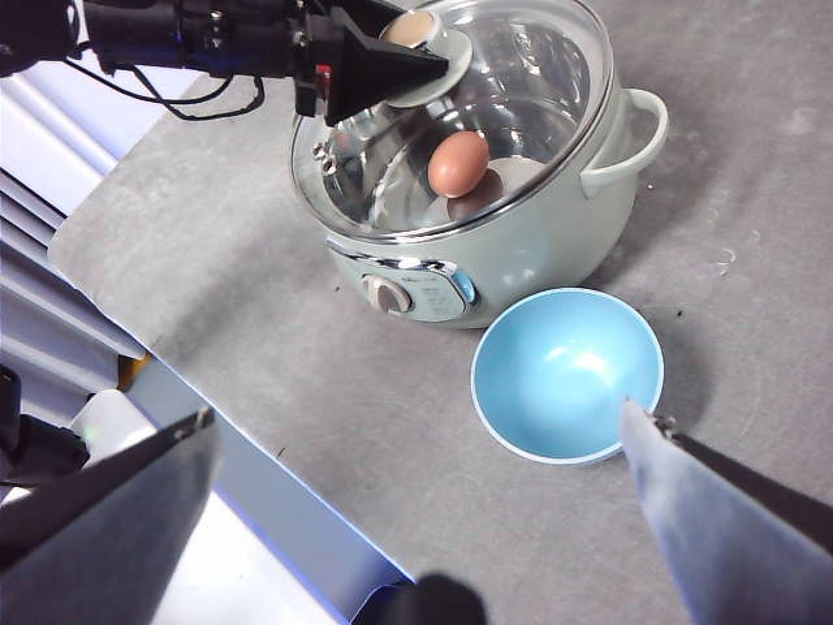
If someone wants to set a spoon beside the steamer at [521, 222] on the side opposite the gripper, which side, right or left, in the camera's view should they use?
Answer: right
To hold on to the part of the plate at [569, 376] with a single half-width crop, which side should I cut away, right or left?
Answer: left
